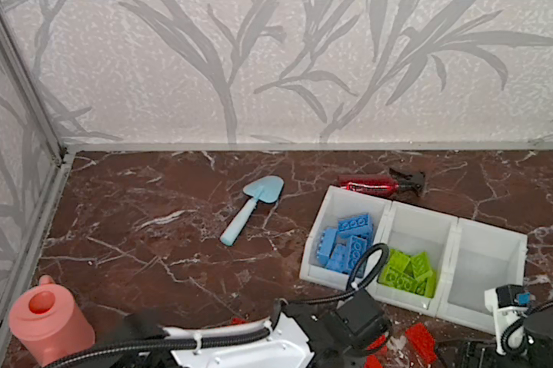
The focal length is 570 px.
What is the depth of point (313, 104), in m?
1.190
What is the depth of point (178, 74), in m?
1.131
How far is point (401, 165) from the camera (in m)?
1.205
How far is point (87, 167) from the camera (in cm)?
120.5
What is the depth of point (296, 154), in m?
1.217
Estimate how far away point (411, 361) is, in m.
0.923
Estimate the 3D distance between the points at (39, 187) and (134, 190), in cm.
22.8
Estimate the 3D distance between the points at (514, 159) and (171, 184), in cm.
73.1
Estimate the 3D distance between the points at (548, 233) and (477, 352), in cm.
44.3
